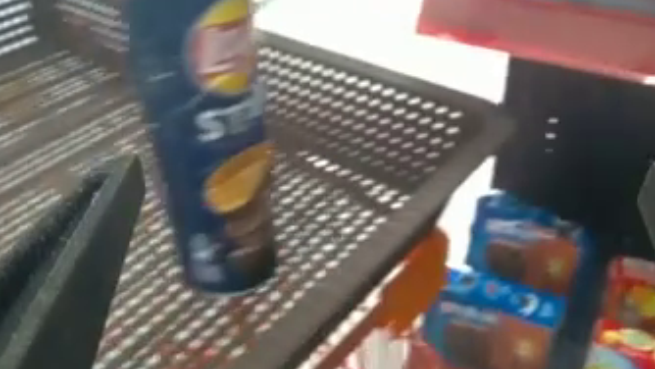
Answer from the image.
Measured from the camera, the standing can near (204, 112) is 29.9 cm away.
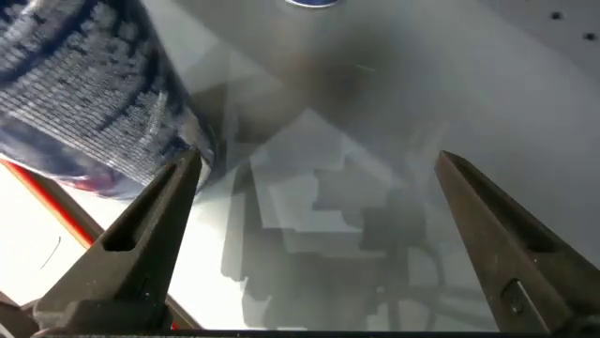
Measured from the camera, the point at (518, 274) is 7.5 cm away.
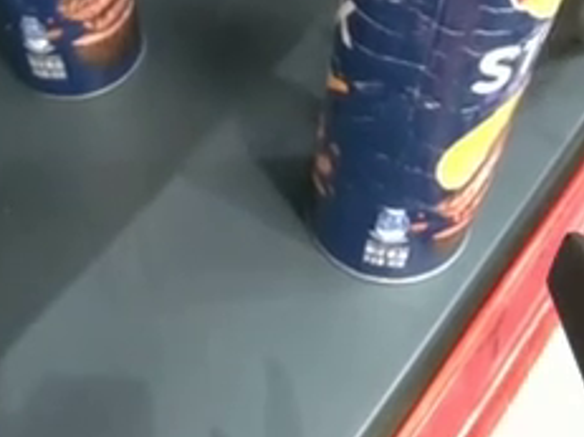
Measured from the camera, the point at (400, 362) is 32.7 cm away.
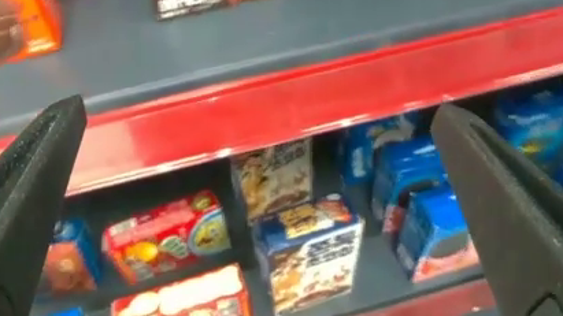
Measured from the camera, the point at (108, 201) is 59.4 cm away.
